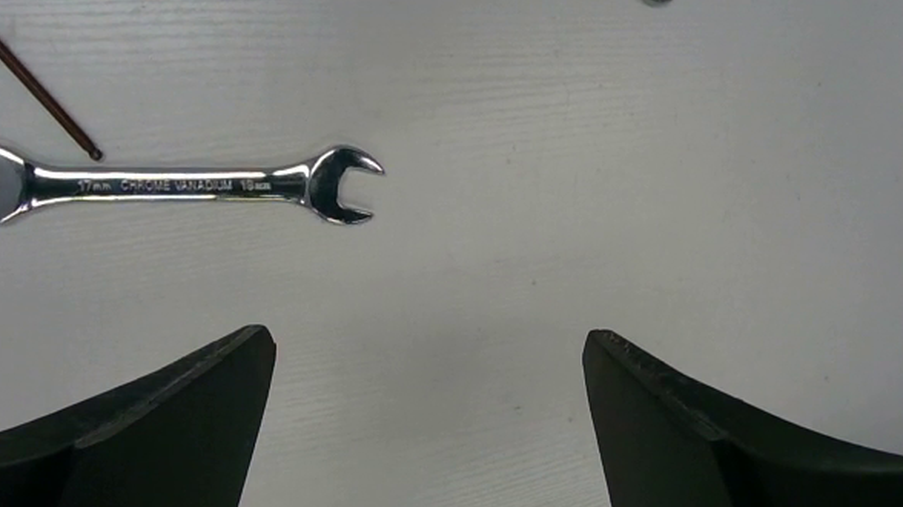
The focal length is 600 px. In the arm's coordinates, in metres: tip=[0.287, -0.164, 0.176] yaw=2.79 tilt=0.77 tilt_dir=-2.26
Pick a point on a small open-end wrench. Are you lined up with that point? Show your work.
Small open-end wrench: at (28, 186)
Spot straight below the gripper: (341, 256)
Gap right in the picture ≈ -0.132 m
Gap up in the picture ≈ 0.036 m
Picture right, in the arm's axes = (cos(yaw), sin(yaw)) = (cos(2.79), sin(2.79)) = (-0.939, 0.344)
Picture up, in the arm's axes = (-sin(yaw), cos(yaw)) = (-0.344, -0.939)
Move = gap right × picture right + gap up × picture up = -0.132 × (-0.939, 0.344) + 0.036 × (-0.344, -0.939) = (0.112, -0.079) m
Target = tip + move = (0.287, -0.164) + (0.112, -0.079) = (0.399, -0.243) m
Distance to move = √(0.112² + (-0.079)²) = 0.137 m
Lined up (within 0.02 m)? 0.137 ≥ 0.02, so no
